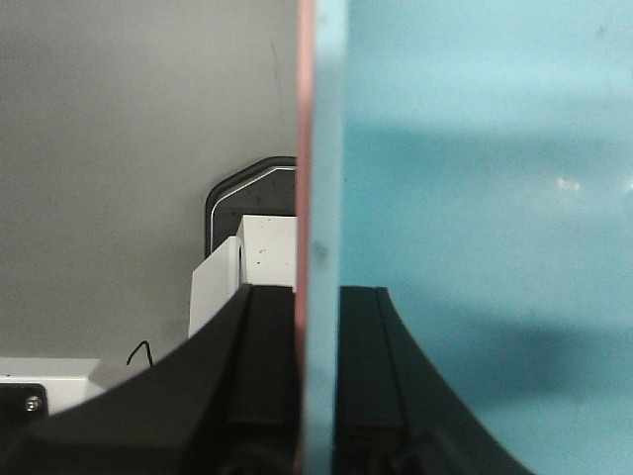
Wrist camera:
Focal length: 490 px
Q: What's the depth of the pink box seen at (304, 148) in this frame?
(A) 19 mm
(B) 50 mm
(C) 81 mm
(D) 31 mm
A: C
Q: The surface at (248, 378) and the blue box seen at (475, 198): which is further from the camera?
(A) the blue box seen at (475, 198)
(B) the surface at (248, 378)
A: A
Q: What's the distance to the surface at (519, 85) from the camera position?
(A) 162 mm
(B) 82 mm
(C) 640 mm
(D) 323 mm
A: A
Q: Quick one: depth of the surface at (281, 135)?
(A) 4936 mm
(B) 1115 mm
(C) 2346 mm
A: B
